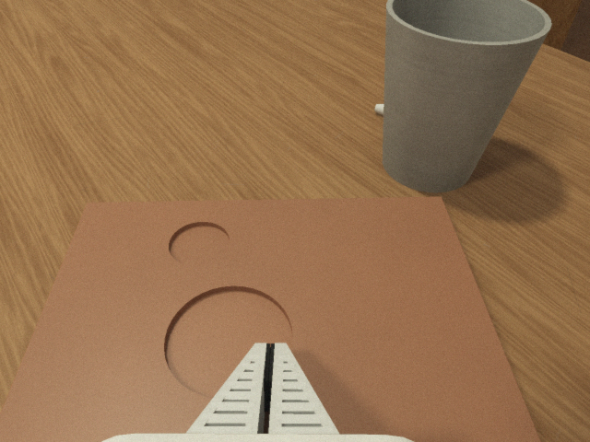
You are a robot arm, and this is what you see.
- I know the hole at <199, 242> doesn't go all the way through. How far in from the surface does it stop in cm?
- around 0.3 cm
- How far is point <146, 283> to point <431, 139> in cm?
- around 16.5 cm
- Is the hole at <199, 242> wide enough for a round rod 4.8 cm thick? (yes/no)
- no
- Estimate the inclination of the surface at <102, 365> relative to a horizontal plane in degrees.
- around 0 degrees
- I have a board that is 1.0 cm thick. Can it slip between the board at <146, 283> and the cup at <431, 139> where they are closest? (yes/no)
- yes
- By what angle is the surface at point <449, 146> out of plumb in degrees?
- around 7 degrees
